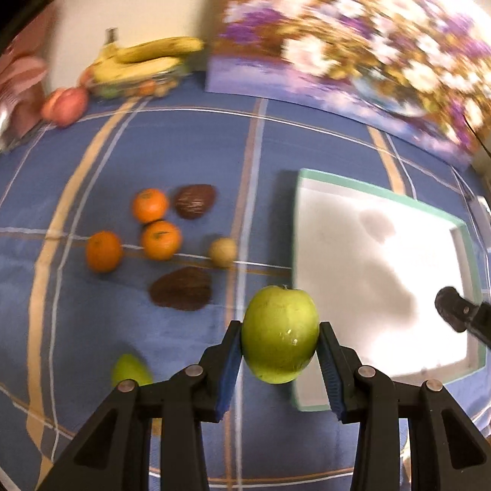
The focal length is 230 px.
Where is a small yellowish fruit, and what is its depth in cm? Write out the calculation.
Pixel: (223, 251)
Endpoints: (222, 237), (222, 268)
Span in the image = 268 − 237 = 31 px
Actual span ≈ 2.8 cm
Distance from the camera = focal length × actual span ÷ span in the image = 230 × 2.8 ÷ 31 = 20.8 cm
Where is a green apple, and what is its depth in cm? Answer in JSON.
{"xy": [279, 340], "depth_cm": 9.5}
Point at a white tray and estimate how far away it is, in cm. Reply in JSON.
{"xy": [368, 246], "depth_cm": 25.9}
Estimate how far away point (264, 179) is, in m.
0.257
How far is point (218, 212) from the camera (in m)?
0.233
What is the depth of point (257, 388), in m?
0.188
